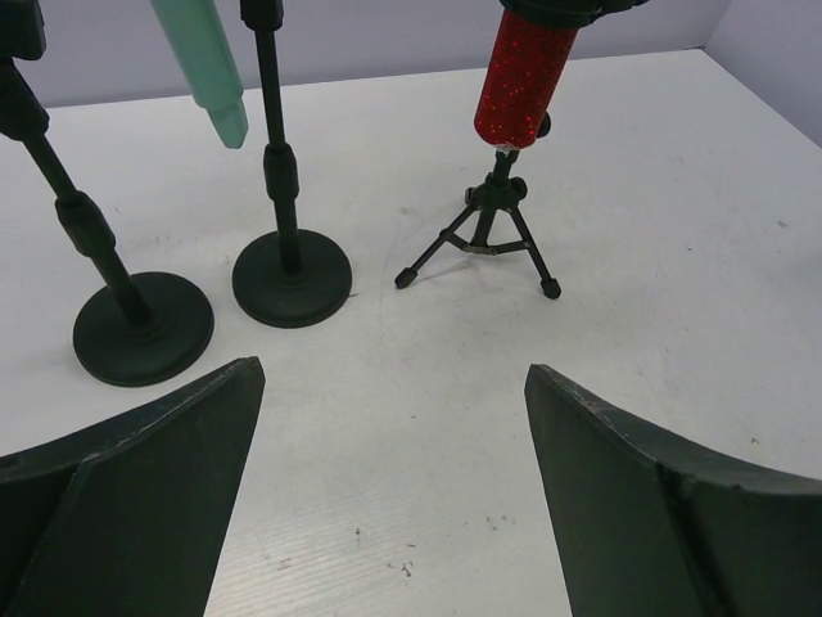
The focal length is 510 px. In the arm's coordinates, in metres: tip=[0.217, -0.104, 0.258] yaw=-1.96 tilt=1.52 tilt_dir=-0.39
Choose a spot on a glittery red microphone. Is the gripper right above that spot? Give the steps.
Glittery red microphone: pixel (529, 57)
Spot straight below the gripper: (362, 550)
Error right in the picture: about 0.062 m
Error up in the picture: about 0.179 m
Picture right, in the arm's axes = (cos(yaw), sin(yaw)) = (cos(-1.96), sin(-1.96)) = (-0.379, -0.925)
Picture up, in the arm's axes = (-sin(yaw), cos(yaw)) = (0.925, -0.379)
Move = error right * picture right + error up * picture up = 0.062 * (-0.379, -0.925) + 0.179 * (0.925, -0.379) = (0.142, -0.125) m
Target = tip + move = (0.217, -0.104) + (0.142, -0.125) = (0.359, -0.229) m
Distance to move = sqrt(0.142^2 + (-0.125)^2) = 0.189 m
Lined up (within 0.02 m)? 0.189 >= 0.02, so no
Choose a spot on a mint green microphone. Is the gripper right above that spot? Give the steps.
Mint green microphone: pixel (193, 26)
Spot straight below the gripper: (362, 550)
Error right in the picture: about -0.118 m
Error up in the picture: about 0.216 m
Picture right, in the arm's axes = (cos(yaw), sin(yaw)) = (cos(-1.96), sin(-1.96)) = (-0.379, -0.925)
Picture up, in the arm's axes = (-sin(yaw), cos(yaw)) = (0.925, -0.379)
Move = error right * picture right + error up * picture up = -0.118 * (-0.379, -0.925) + 0.216 * (0.925, -0.379) = (0.245, 0.027) m
Target = tip + move = (0.217, -0.104) + (0.245, 0.027) = (0.462, -0.077) m
Distance to move = sqrt(0.245^2 + 0.027^2) = 0.246 m
Lined up (within 0.02 m)? 0.246 >= 0.02, so no
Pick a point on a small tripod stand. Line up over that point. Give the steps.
Small tripod stand: pixel (501, 192)
Spot straight below the gripper: (362, 550)
Error right in the picture: about 0.096 m
Error up in the picture: about 0.269 m
Picture right, in the arm's axes = (cos(yaw), sin(yaw)) = (cos(-1.96), sin(-1.96)) = (-0.379, -0.925)
Picture up, in the arm's axes = (-sin(yaw), cos(yaw)) = (0.925, -0.379)
Move = error right * picture right + error up * picture up = 0.096 * (-0.379, -0.925) + 0.269 * (0.925, -0.379) = (0.212, -0.191) m
Target = tip + move = (0.217, -0.104) + (0.212, -0.191) = (0.429, -0.295) m
Distance to move = sqrt(0.212^2 + (-0.191)^2) = 0.285 m
Lined up before the move (within 0.02 m)? 0.285 >= 0.02, so no
